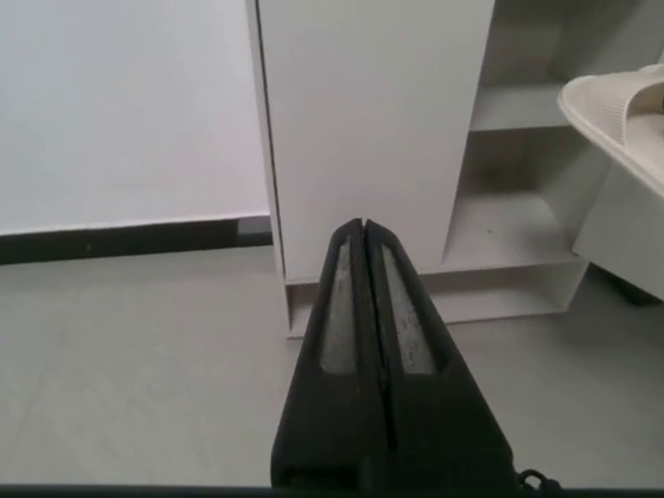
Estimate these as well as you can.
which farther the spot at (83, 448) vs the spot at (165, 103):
spot at (165, 103)
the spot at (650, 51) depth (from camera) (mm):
512
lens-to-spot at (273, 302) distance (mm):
773
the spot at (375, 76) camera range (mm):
461
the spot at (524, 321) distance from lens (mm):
761
